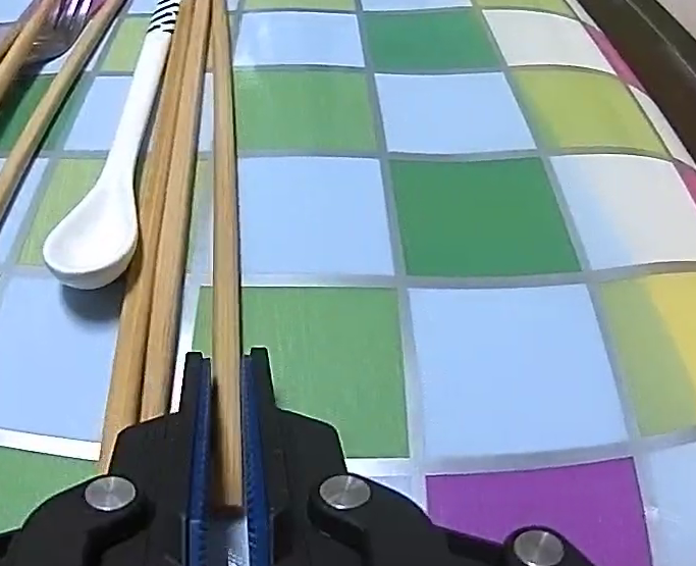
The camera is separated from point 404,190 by 17.7 cm.
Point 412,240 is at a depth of 16.4 cm.
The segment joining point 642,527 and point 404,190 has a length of 11.0 cm.
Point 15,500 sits 11.0 cm from the camera.
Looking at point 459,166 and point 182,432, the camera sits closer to point 182,432.
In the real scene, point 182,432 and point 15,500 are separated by 4.8 cm, point to point.
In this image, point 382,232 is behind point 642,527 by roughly 5.1 cm.
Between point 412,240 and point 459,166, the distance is 3.4 cm.
